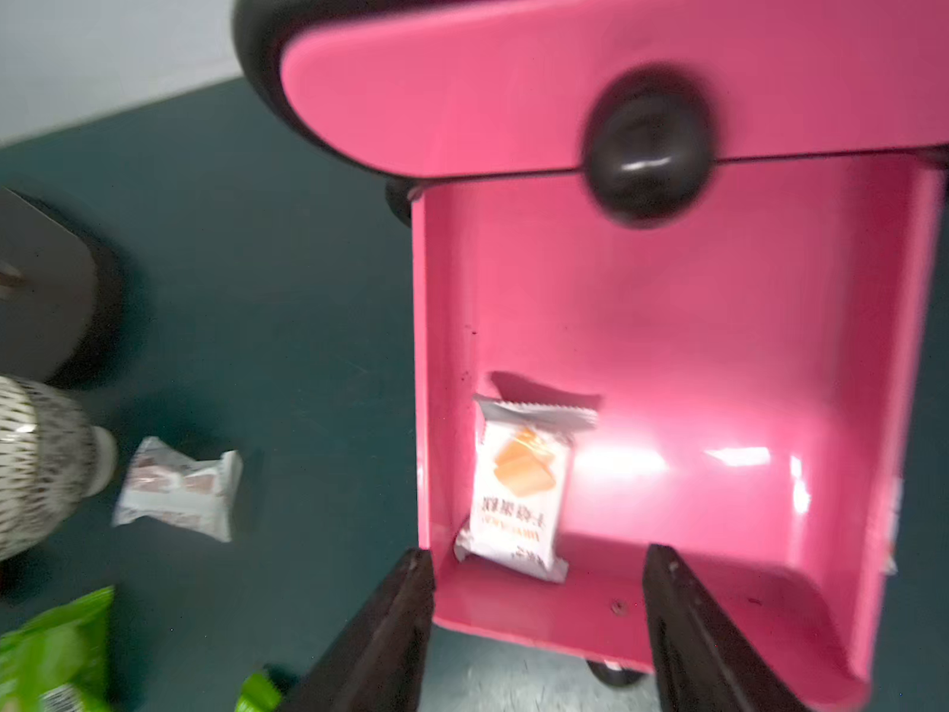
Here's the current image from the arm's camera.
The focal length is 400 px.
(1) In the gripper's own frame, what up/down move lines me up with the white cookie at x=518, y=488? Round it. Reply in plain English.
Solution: The gripper's vertical error to the white cookie at x=518, y=488, expressed in its own frame, is 4 cm down.
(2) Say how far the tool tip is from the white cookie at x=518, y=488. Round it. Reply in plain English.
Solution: The white cookie at x=518, y=488 is located 9 cm from the end effector's fingertips.
